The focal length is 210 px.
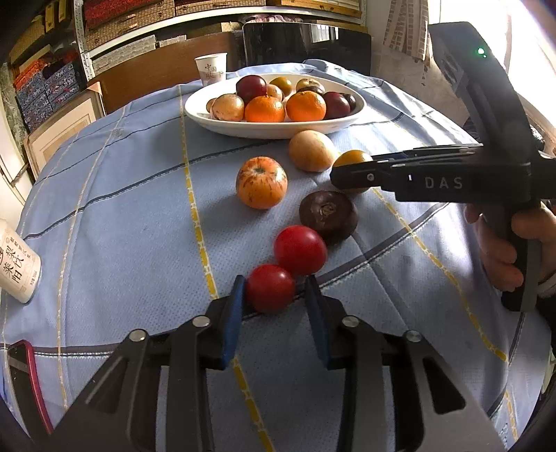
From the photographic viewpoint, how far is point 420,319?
0.351ft

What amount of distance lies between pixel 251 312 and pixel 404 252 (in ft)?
0.390

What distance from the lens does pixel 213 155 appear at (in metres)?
0.217

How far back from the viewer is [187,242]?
15.1 cm

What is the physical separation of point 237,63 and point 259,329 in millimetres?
1388

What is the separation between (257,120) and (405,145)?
0.203 m

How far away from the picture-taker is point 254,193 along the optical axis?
148mm

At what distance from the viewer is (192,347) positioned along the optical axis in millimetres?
60

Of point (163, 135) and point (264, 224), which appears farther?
point (163, 135)

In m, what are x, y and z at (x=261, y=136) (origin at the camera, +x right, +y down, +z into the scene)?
(-0.014, -0.095, 0.204)

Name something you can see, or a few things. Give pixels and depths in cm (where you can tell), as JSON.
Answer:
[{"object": "paper cup", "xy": [210, 69], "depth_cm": 35.5}, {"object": "phone", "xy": [27, 379]}, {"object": "pale round fruit", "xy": [311, 150], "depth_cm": 17.7}, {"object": "white bowl", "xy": [274, 130], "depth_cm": 19.2}, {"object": "small red tomato", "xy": [269, 288], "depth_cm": 10.7}, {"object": "dark brown fruit", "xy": [328, 215], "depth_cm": 14.1}]

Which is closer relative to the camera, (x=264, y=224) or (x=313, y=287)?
(x=313, y=287)

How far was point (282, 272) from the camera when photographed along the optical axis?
11.4 cm

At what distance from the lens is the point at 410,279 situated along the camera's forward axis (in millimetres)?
127

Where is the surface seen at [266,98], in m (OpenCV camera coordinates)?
(-0.010, -0.144, 0.206)

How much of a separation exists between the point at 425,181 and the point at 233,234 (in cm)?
12.9

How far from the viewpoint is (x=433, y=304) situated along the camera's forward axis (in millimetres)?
112

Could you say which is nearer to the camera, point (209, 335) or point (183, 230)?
point (209, 335)
